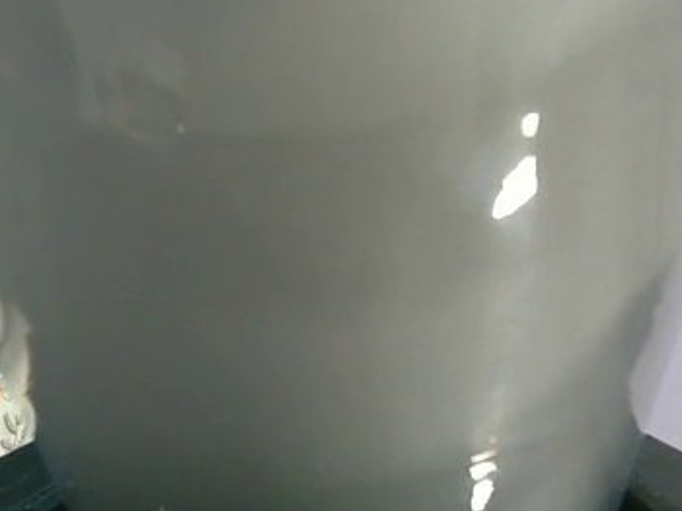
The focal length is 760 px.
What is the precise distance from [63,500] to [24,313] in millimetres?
29

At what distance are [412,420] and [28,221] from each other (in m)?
0.032

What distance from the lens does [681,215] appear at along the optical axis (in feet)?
0.206

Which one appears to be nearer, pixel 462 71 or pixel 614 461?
pixel 462 71

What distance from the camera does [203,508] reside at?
64 mm

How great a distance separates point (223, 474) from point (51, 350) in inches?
0.68

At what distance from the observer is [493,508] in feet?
0.216

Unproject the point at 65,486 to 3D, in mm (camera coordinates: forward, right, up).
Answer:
(81, -29, -25)

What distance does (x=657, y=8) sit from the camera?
1.98 inches

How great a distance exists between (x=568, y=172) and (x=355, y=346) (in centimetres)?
1.9

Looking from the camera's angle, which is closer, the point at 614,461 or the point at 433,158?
the point at 433,158

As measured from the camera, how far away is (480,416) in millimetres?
60

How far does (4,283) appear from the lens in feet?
0.199

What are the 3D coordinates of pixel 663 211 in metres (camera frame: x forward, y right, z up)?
(0.061, 0.026, 0.004)

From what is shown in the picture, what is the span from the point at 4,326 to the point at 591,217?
0.049 m

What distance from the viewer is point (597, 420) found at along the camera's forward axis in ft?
0.226

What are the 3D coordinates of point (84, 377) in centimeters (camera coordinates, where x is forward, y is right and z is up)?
(6.2, -2.1, -1.0)

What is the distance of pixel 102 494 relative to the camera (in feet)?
0.235

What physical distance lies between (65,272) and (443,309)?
0.028 m

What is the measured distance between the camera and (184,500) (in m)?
0.065

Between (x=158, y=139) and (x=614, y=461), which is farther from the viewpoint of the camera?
(x=614, y=461)
